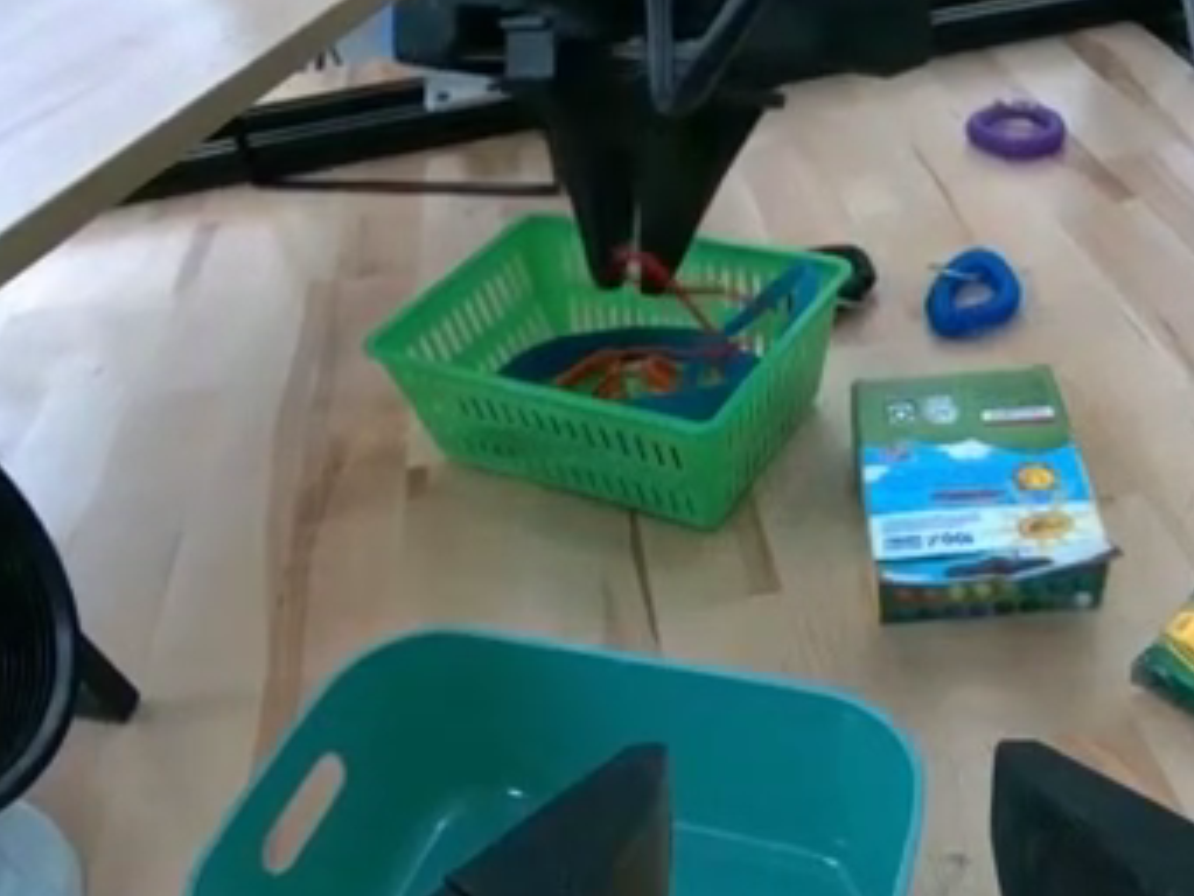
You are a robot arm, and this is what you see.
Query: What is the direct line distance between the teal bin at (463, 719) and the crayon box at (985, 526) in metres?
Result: 0.167 m
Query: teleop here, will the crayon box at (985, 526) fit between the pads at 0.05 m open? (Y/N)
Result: N
